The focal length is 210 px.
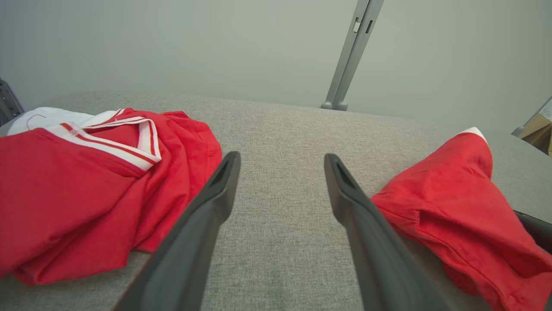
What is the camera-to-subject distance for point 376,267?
6.1 cm

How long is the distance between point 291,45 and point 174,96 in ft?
1.147

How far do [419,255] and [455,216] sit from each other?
2.35 inches

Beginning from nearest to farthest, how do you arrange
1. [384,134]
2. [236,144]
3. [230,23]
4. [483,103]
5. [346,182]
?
[346,182] < [236,144] < [384,134] < [230,23] < [483,103]

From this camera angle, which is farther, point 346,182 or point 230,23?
point 230,23

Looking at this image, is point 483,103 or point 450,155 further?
point 483,103

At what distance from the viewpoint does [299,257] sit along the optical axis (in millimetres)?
170

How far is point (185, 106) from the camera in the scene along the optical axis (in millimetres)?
319

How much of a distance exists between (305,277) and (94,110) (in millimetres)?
335

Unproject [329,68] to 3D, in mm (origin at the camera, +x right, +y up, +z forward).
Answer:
(155, 232, 604)

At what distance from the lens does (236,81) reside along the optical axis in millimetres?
597

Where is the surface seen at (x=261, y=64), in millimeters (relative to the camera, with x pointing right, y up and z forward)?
(-37, 231, 574)

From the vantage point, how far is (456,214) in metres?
0.151

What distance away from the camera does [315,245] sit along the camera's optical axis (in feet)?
0.588

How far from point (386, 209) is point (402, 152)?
16.6 cm

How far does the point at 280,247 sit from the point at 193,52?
0.532 meters

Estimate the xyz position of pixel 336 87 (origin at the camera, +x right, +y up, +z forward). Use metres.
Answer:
(0.189, 0.192, 0.655)

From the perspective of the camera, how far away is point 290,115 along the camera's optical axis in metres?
0.346

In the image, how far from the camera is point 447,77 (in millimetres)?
669

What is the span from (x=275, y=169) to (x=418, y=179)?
139 millimetres

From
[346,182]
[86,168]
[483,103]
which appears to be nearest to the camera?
[346,182]

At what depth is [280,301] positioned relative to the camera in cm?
14.6
